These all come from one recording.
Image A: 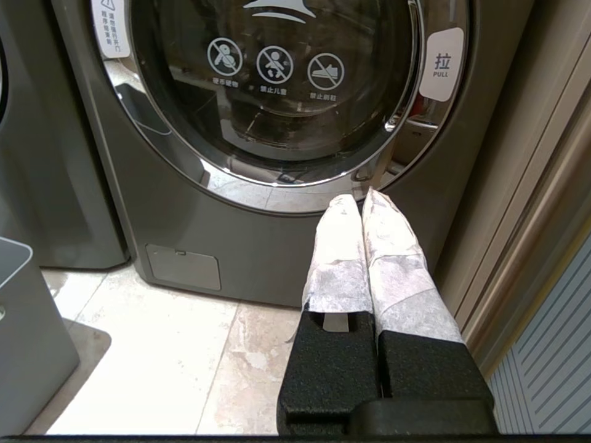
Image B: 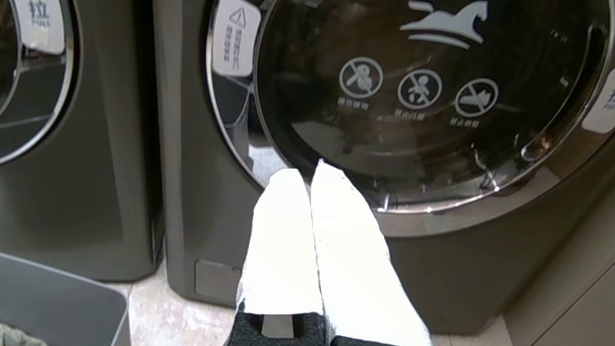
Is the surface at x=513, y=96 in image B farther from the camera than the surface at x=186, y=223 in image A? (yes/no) No
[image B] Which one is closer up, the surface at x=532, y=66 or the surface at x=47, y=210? The surface at x=532, y=66
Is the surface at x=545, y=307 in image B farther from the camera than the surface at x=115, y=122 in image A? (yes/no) Yes
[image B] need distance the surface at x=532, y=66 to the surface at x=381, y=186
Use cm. 25.0 cm
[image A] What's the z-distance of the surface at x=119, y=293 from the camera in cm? 95.1 cm
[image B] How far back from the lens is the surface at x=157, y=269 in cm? 100.4 cm
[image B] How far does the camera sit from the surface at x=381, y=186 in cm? 74.1 cm
